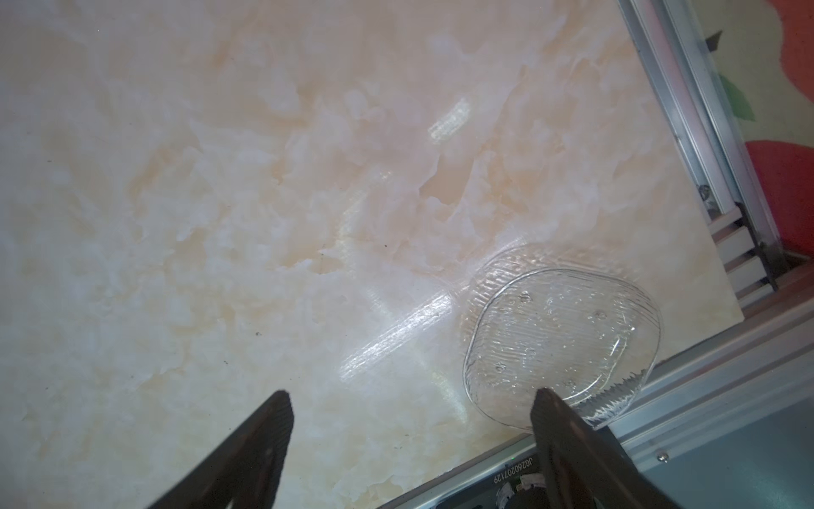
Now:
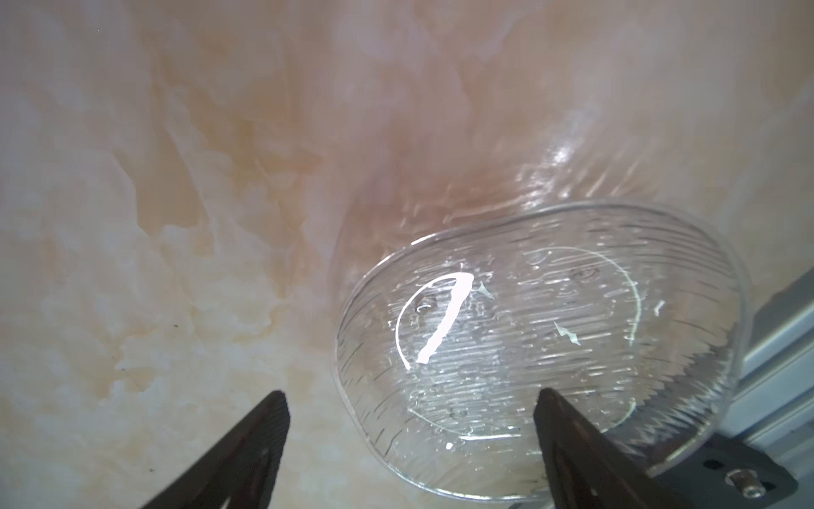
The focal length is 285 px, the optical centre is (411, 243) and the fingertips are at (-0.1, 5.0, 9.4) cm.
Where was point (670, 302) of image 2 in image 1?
[629, 344]
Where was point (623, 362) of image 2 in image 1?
[594, 370]
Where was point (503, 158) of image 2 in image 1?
[594, 251]
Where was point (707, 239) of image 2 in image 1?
[657, 316]
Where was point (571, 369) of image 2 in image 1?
[570, 364]
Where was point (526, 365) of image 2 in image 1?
[551, 352]
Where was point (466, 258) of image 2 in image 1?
[556, 283]
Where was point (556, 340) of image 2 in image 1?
[571, 344]
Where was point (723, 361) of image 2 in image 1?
[634, 386]
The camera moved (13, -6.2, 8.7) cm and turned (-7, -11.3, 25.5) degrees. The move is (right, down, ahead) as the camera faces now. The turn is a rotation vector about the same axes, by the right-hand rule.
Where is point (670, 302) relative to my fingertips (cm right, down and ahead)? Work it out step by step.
Same point in image 1: (629, 344)
Lens distortion: small, but non-square pixels can throw off triangulation
Depth ≈ 11.0 cm
Right of the camera = (x - centre x) * depth / focal length = (670 - 411) * 11.0 / 285 = 10.0 cm
Down from the camera = (y - centre y) * depth / focal length = (302 - 243) * 11.0 / 285 = 2.3 cm
From the fingertips = (right, down, depth) - fingertips = (10.0, 2.3, 11.0) - (-0.1, 5.0, 9.4) = (10.1, -2.7, 1.6) cm
Between the fingers? no
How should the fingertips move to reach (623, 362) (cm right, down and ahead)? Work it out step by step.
Same point in image 1: (594, 370)
Lens distortion: small
With the camera's turn undone = (594, 370) rotated by (7, 11.3, -25.5) degrees = (715, 234)
Disparity in y = 234 - 362 = -128 px
Pixels from centre = 234 - 243 = -9 px
Depth = (focal length * move down - pixels from centre * move ahead) / disparity = (285 * (-6.2) - (-9) * 8.7) / (-128) = (-1767 - (-78.3)) / (-128) = -1688.7 / (-128) = 13.2 cm
Right of the camera ≈ 9.9 cm
Down from the camera ≈ 5.2 cm
From the fingertips = (right, down, depth) - fingertips = (9.9, 5.2, 13.2) - (-0.1, 5.0, 9.4) = (10.0, 0.2, 3.8) cm
Between the fingers? no
